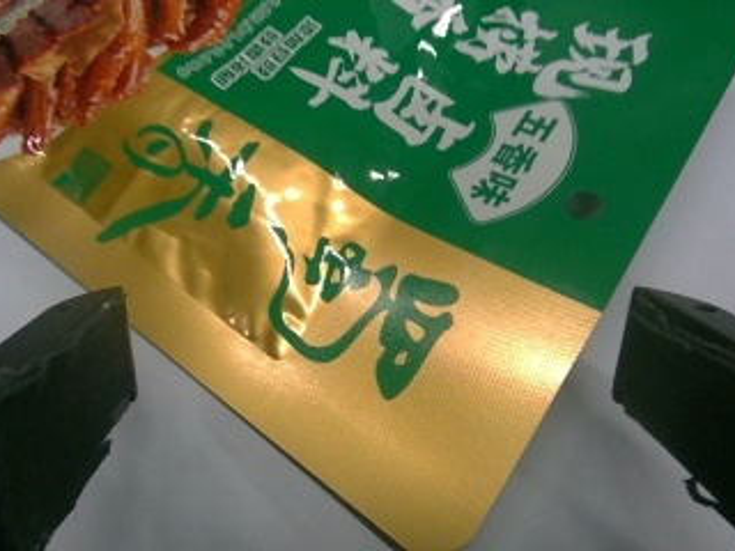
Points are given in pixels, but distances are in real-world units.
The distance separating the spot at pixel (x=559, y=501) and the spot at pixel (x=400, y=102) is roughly four inches.
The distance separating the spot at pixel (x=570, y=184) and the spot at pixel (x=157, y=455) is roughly four inches.
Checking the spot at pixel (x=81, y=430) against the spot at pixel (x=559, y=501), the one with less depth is the spot at pixel (x=81, y=430).
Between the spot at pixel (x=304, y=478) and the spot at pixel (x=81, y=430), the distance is two inches.
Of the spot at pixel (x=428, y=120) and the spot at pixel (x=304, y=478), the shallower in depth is the spot at pixel (x=304, y=478).
